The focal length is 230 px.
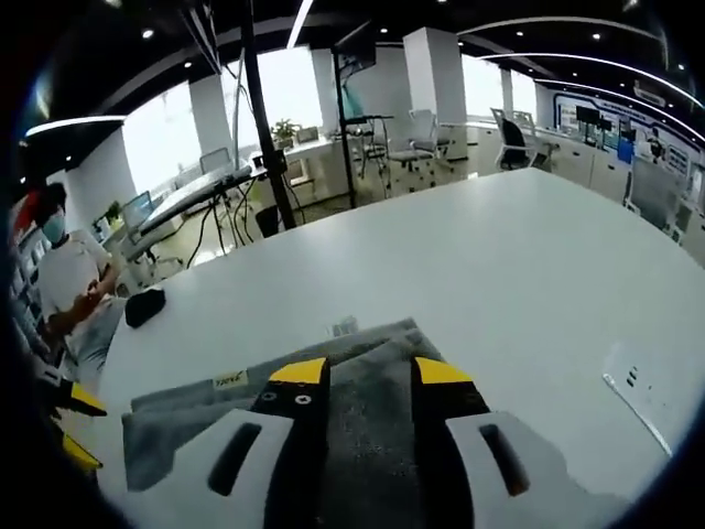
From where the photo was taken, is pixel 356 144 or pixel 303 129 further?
pixel 303 129

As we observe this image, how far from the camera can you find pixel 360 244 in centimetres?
32.7

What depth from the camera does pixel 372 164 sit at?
290.7 cm

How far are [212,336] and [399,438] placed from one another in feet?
0.711

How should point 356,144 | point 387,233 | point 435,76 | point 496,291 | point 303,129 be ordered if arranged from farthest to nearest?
point 435,76 → point 303,129 → point 356,144 → point 387,233 → point 496,291

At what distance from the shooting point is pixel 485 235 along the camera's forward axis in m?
0.304

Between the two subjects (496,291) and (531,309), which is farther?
(496,291)

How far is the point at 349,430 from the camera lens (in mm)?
124

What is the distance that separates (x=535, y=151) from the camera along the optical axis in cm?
162.8

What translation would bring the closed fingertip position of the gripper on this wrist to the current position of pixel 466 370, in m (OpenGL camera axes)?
(0.066, -0.032, -0.024)

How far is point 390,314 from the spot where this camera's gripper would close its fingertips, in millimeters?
87

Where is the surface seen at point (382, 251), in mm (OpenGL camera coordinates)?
(23, 7, -304)

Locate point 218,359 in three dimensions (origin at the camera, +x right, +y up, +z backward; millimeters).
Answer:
(-147, -103, -184)

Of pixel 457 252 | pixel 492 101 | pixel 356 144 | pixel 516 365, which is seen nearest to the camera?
pixel 516 365

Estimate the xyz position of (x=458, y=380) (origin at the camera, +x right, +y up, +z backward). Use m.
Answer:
(0.040, -0.052, -0.083)

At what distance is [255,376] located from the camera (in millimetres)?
169

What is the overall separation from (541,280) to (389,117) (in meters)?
1.544

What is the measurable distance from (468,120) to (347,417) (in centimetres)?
502.9

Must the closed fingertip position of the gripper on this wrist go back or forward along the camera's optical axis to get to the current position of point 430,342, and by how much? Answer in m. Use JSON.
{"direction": "forward", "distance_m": 0.053}

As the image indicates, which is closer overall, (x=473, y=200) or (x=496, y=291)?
(x=496, y=291)

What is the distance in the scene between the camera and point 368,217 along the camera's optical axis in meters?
0.396

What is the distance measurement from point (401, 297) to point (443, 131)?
367.0cm

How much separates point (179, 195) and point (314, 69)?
4.583 m

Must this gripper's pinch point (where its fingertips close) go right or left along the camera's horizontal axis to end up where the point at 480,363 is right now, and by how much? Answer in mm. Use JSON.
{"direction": "right", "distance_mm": 80}

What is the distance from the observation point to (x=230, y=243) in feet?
7.341

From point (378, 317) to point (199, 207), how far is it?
518.2cm

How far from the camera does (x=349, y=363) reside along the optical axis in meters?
0.173
